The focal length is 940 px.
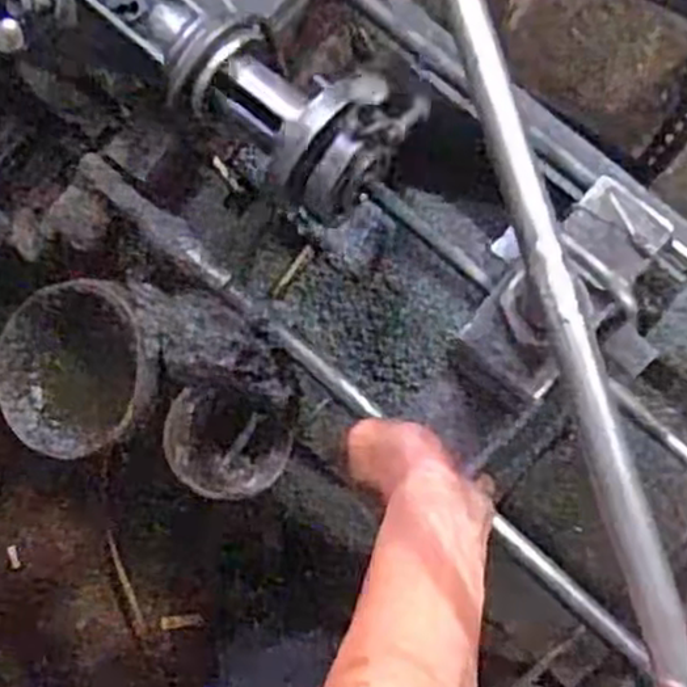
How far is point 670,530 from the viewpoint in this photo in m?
0.642

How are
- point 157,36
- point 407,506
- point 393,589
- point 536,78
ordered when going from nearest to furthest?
1. point 393,589
2. point 407,506
3. point 157,36
4. point 536,78

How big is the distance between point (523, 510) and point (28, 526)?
41.10 inches

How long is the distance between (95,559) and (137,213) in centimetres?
86.3

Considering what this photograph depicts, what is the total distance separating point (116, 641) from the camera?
1.351 m

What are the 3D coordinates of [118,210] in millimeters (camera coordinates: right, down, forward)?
(-156, -92, 646)

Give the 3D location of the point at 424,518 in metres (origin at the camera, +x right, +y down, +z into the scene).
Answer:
(0.043, 0.094, 0.504)

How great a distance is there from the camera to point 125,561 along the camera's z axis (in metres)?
1.372

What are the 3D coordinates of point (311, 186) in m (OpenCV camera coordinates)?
(-0.020, -0.095, 0.565)

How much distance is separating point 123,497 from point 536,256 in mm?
1085

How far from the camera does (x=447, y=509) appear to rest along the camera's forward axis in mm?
516

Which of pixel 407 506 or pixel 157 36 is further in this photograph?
pixel 157 36

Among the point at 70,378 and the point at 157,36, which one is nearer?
the point at 157,36

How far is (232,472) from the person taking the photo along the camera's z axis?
0.678 meters

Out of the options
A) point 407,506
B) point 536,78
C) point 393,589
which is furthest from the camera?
point 536,78

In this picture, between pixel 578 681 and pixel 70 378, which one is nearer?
pixel 578 681

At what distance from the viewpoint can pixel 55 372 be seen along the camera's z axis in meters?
0.698

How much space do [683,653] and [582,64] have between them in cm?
112.0

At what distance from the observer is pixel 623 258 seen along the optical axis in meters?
0.565

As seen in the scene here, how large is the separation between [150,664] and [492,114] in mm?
1160

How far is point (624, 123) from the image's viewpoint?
4.449 ft

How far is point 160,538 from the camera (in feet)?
4.560

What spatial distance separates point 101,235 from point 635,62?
954mm
